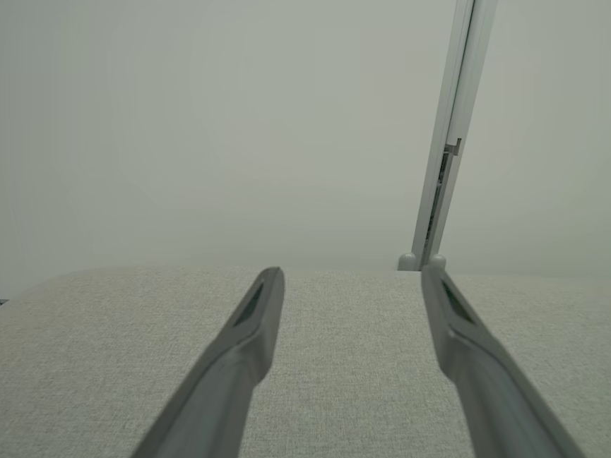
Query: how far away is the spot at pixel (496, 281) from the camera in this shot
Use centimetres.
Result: 42.3 cm.
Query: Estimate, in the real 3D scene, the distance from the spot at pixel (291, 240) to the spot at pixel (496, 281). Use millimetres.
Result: roughly 475 mm
